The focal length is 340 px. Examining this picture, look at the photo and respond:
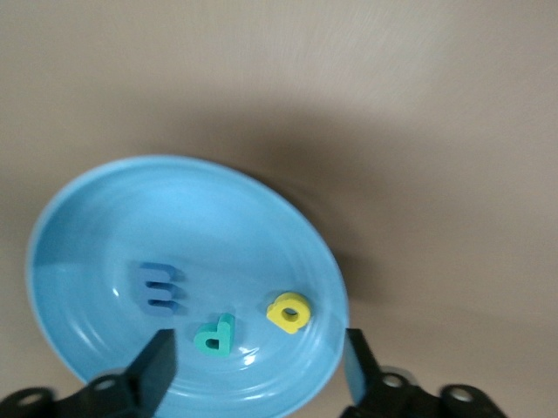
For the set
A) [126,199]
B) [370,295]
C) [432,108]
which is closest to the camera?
[432,108]

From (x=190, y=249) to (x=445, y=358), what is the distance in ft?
0.632

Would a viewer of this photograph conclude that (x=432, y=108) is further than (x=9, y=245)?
No

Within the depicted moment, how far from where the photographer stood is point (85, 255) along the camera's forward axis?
219mm

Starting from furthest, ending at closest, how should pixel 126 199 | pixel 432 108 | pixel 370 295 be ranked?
pixel 370 295 > pixel 126 199 > pixel 432 108

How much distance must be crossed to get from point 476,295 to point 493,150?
95mm

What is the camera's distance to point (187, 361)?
0.250 meters

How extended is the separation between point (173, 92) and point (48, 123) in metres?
0.081

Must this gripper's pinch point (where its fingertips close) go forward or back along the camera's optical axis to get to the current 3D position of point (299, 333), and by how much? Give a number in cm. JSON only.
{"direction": "forward", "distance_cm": 6.5}

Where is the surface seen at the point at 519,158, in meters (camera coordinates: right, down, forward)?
(0.131, -0.030, 0.185)

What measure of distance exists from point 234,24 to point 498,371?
28.2 cm

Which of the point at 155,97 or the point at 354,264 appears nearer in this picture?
the point at 155,97

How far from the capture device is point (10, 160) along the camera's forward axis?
0.210 metres

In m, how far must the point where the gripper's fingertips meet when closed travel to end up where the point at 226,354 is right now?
0.085

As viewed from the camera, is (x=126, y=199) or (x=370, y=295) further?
(x=370, y=295)

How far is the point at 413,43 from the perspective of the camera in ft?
0.556

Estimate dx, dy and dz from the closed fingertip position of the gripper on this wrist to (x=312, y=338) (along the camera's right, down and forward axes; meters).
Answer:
(0.031, 0.021, 0.060)

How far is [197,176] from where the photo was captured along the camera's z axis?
7.58 inches

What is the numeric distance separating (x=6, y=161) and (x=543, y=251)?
0.337m

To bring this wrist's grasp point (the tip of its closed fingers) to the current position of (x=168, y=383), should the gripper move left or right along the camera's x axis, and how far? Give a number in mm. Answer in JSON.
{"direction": "left", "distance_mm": 38}

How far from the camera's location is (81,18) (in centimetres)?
17.8

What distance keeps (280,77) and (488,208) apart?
0.141 meters

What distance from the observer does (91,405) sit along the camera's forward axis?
3.84 inches

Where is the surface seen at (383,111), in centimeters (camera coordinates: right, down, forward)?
(5.5, -5.5, 18.2)

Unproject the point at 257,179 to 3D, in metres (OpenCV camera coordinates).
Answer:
(-0.014, -0.020, 0.202)

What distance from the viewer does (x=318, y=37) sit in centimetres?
17.2

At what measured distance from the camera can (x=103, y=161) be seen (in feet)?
0.675
